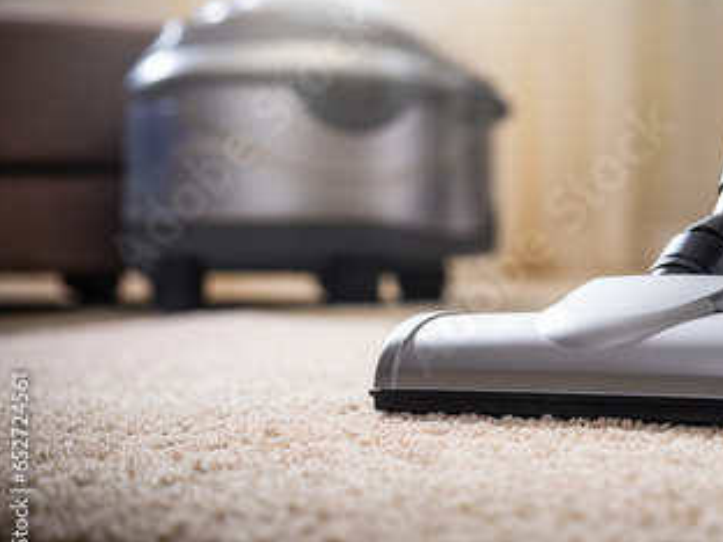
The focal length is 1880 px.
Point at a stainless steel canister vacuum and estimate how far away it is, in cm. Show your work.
Pixel: (304, 149)
Edges: (128, 144), (490, 149)
Span in the image = √((490 - 128)² + (149 - 144)²) = 362 px
Physical span ≈ 35.6 cm
Depth = focal length · physical span / span in the image = 1880 · 35.6 / 362 = 184.9 cm
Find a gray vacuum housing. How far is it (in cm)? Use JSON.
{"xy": [654, 360], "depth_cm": 91.8}
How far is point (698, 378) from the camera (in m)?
0.907
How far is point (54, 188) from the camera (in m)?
1.949
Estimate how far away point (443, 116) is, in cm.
193.3
